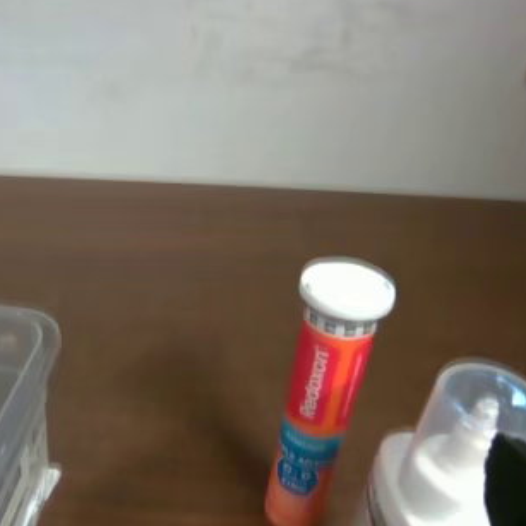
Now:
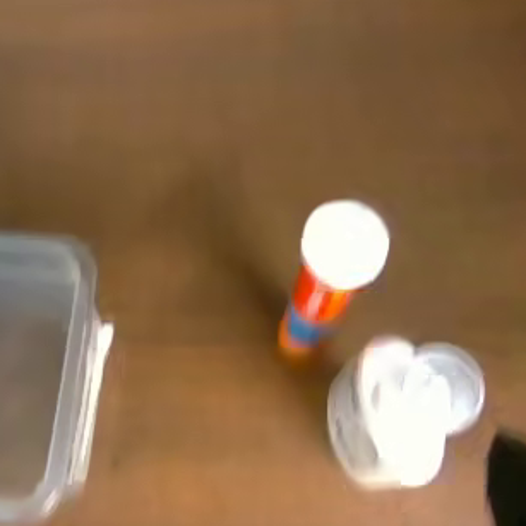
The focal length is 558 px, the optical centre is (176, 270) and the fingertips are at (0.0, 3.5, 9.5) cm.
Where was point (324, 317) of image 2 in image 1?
[326, 416]
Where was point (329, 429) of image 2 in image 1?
out of view
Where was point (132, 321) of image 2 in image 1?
[87, 477]
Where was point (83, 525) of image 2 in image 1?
out of view
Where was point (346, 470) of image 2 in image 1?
out of view
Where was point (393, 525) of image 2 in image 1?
out of view
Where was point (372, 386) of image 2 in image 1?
[398, 462]
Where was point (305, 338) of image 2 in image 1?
[301, 473]
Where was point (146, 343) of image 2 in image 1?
[101, 503]
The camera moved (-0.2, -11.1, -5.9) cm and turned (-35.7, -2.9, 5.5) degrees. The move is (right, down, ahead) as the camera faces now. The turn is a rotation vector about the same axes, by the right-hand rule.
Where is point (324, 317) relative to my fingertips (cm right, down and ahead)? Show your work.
In image 1: (326, 416)
Lens distortion: small
With the camera's turn undone = (326, 416) rotated by (35.7, 2.9, -5.5) degrees = (361, 37)
Disparity in y = 37 - 317 = -280 px
Pixels from centre = 37 - 270 = -233 px
Depth = (focal length * move down - pixels from centre * move ahead) / disparity = (558 * (-11.1) - (-233) * (-5.9)) / (-280) = (-6193.8 - 1374.7) / (-280) = -7568.5 / (-280) = 27.0 cm
Right of the camera = (x - centre x) * depth / focal length = (324 - 176) * 27.0 / 558 = 7.2 cm
Down from the camera = (y - centre y) * depth / focal length = (317 - 270) * 27.0 / 558 = 2.3 cm
Offset = (right, down, depth) - fingertips = (7.2, 2.3, 27.0) - (0.0, 3.5, 9.5) = (7.2, -1.2, 17.5) cm
Would the fingertips close on that exact spot? no
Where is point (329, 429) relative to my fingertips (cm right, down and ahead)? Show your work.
In image 1: out of view, so can't triangulate
Estimated depth ~ 32.1 cm
Right of the camera = (x - centre x) * depth / focal length = (329 - 176) * 32.1 / 558 = 8.8 cm
Down from the camera = (y - centre y) * depth / focal length = (429 - 270) * 32.1 / 558 = 9.1 cm
Offset = (right, down, depth) - fingertips = (8.8, 9.1, 32.1) - (0.0, 3.5, 9.5) = (8.8, 5.6, 22.6) cm
Would the fingertips close on that exact spot? no
